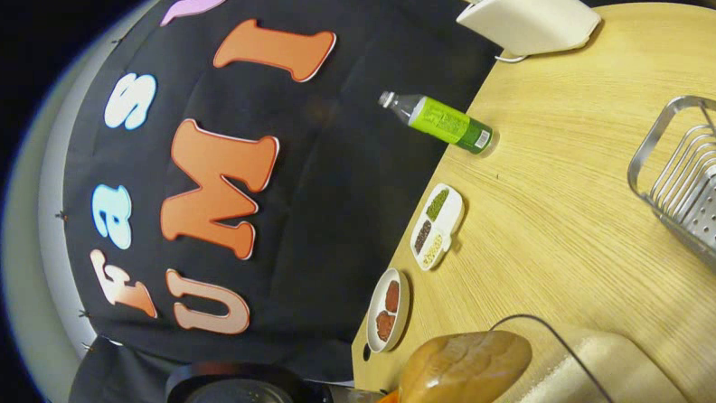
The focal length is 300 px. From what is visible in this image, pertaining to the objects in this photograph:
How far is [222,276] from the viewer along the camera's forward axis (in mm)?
756

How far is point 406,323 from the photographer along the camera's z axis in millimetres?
532

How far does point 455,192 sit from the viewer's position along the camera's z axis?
19.57 inches

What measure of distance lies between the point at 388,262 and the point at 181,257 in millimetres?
620

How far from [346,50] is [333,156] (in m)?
0.308

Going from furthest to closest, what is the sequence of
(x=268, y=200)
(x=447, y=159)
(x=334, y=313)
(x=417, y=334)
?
(x=334, y=313) → (x=268, y=200) → (x=447, y=159) → (x=417, y=334)

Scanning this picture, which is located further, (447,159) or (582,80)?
(447,159)

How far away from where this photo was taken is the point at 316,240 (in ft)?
2.522

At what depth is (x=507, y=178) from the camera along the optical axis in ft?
1.236

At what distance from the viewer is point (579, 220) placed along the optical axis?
22.1cm

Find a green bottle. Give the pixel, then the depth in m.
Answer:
[437,120], 0.415 m

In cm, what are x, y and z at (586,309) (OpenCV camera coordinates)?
(19.0, 9.7, 17.2)

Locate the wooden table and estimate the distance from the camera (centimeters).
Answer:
(568,197), 24.8 centimeters

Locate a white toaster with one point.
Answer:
(527, 12)

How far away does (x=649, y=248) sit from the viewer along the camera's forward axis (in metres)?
0.134

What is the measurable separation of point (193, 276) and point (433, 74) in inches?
34.83

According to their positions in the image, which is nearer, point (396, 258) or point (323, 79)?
point (323, 79)

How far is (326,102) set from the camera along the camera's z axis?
66.1 centimetres

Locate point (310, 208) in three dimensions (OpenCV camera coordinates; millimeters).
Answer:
(-122, 16, 743)

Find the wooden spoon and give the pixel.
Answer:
[459,382]

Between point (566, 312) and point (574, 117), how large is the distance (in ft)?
0.865
